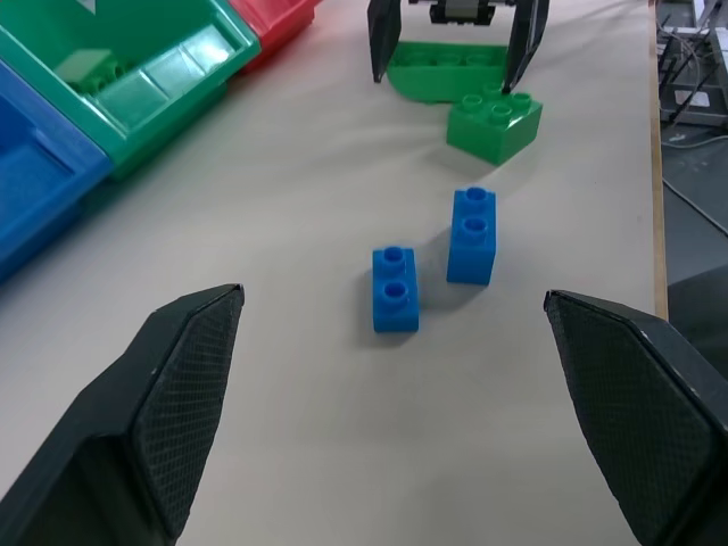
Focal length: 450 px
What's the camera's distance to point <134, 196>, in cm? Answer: It's roughly 22.2 cm from the lens.
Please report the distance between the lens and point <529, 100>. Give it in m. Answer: It's roughly 0.209 m from the lens.
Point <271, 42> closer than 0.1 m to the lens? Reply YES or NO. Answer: NO
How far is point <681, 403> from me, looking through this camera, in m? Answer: 0.062 m from the camera.
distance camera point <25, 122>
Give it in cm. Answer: About 18.3 cm.
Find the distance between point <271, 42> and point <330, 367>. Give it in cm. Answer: Just about 23.6 cm.
